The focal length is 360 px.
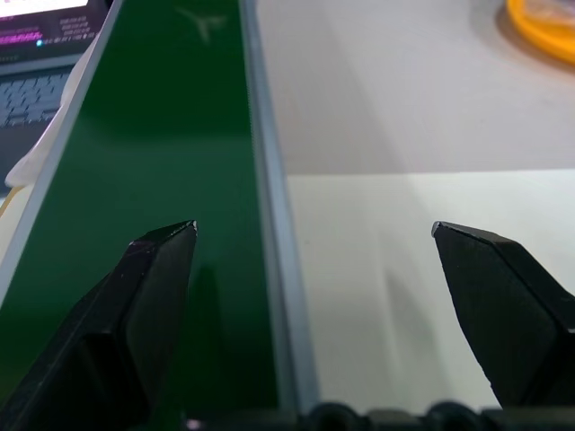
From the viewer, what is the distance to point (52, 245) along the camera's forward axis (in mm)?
110

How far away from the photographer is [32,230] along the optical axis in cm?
11.6

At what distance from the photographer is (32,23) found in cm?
39.6

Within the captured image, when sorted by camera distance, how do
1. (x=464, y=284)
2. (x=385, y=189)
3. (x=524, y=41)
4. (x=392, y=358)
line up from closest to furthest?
(x=464, y=284), (x=392, y=358), (x=385, y=189), (x=524, y=41)

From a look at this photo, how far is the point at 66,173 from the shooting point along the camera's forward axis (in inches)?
5.08

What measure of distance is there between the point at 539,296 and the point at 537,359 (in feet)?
0.04

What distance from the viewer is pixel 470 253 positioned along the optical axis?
0.09 m

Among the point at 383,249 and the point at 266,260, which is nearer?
the point at 266,260

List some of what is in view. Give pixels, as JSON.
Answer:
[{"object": "belt", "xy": [153, 135]}]

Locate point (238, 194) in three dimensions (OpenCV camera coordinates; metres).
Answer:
(-0.016, -0.008, 0.118)

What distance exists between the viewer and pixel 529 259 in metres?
0.07

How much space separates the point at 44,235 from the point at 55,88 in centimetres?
37.5

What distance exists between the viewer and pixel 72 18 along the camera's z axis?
0.40 meters

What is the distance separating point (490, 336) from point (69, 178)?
0.458 ft

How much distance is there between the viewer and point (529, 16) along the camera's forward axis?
29.0 cm

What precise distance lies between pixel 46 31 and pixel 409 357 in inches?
19.55

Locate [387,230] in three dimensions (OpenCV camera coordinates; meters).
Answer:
(0.048, 0.006, 0.172)

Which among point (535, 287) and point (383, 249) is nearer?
point (535, 287)
